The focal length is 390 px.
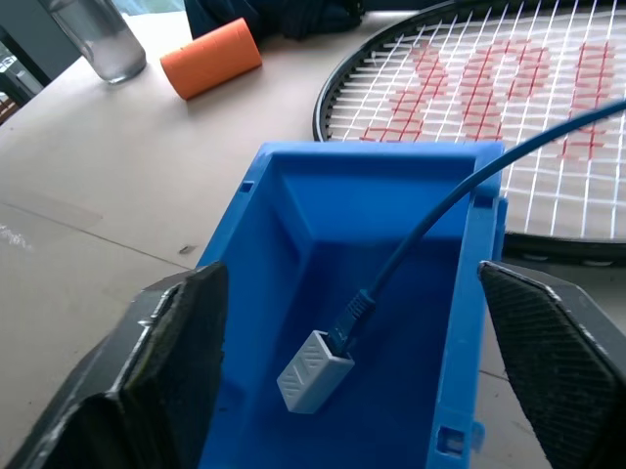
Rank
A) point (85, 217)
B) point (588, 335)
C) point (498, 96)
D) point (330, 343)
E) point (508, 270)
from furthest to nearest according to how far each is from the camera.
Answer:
point (85, 217), point (498, 96), point (330, 343), point (508, 270), point (588, 335)

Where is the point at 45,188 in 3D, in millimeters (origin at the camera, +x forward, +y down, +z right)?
(472, -57, -324)

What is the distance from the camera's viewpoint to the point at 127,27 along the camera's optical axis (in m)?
0.586

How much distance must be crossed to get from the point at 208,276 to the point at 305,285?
0.163m

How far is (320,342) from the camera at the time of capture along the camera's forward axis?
18.8cm

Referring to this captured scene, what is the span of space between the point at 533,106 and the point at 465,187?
7.85 inches

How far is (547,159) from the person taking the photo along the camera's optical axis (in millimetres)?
259

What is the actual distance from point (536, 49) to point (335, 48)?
0.207m

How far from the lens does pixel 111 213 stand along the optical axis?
0.395 metres

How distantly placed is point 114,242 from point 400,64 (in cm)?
32.3

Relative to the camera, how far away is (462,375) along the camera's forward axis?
12.4 centimetres

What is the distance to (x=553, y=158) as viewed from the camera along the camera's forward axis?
257 mm

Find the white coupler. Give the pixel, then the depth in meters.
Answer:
(314, 371), 0.186 meters

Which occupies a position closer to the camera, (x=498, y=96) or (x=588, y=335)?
(x=588, y=335)

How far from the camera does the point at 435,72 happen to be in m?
0.352

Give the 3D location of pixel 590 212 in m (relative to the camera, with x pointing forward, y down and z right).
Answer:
(0.228, -0.013, 0.168)

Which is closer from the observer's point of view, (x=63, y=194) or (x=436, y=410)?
(x=436, y=410)

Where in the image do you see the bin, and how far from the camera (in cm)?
[284, 293], 23.5 cm

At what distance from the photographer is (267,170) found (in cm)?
21.6

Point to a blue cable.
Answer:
(430, 219)
